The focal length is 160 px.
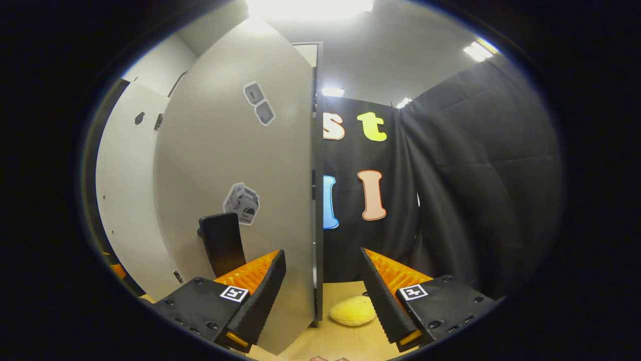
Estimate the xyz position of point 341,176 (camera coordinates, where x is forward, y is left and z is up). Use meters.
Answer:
(0.843, -0.104, 0.046)

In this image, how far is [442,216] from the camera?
2.159 feet

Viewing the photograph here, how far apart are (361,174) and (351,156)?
13.1cm

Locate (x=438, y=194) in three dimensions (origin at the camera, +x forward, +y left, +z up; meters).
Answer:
(0.705, -0.639, -0.064)

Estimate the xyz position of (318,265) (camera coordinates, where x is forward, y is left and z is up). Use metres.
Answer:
(0.291, 0.007, -0.188)

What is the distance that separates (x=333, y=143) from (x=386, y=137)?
39.9cm

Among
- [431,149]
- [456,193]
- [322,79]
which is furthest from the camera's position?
[431,149]

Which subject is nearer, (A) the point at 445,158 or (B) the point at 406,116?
(A) the point at 445,158

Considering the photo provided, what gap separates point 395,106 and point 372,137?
1.863 feet

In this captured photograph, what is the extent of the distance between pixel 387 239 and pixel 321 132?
0.852 meters

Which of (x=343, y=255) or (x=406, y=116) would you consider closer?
(x=343, y=255)

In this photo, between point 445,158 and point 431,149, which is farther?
point 431,149

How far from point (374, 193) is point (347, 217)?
221 millimetres

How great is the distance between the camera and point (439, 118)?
67.7 cm

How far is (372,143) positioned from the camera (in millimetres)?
950

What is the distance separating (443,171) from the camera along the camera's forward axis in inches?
26.65

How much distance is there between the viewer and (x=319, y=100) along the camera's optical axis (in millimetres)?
285

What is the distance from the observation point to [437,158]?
0.723m

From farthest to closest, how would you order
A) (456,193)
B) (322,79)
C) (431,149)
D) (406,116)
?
(406,116), (431,149), (456,193), (322,79)

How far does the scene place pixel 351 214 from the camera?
81.5 cm

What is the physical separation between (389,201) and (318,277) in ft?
2.418

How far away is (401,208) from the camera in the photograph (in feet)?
2.908

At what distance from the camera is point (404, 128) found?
1.000 metres
